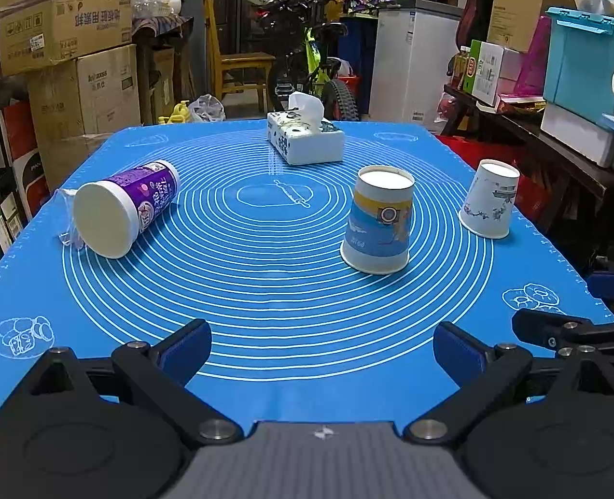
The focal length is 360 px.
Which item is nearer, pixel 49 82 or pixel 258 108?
pixel 49 82

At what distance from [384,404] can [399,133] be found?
23.11 inches

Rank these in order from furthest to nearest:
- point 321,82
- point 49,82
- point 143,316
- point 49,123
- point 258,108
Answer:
1. point 258,108
2. point 321,82
3. point 49,123
4. point 49,82
5. point 143,316

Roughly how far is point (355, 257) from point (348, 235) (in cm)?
2.1

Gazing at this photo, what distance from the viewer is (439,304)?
0.292 meters

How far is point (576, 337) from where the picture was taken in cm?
11.9

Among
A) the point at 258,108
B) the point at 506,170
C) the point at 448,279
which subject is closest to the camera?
the point at 448,279

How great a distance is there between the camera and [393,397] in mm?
218

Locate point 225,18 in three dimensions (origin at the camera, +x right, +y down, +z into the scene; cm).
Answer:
(-70.0, -188.7, 247.6)

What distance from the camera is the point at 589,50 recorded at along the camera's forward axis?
1.736 feet

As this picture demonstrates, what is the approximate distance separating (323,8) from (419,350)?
279.3 cm

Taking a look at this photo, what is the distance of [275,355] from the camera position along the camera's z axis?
0.807 feet

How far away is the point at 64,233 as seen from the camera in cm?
34.6

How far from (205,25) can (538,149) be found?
6.338 feet

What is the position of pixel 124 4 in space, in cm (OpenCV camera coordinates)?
(-64.9, -83.8, 91.8)

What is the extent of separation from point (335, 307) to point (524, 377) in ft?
0.699

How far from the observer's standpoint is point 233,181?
0.471 metres

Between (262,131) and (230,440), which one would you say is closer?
(230,440)

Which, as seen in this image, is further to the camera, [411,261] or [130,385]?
[411,261]

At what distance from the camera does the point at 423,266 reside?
0.334m

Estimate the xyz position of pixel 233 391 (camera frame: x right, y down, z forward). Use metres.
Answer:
(-0.049, 0.092, 0.220)

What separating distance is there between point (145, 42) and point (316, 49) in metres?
0.677

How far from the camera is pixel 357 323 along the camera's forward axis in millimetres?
273
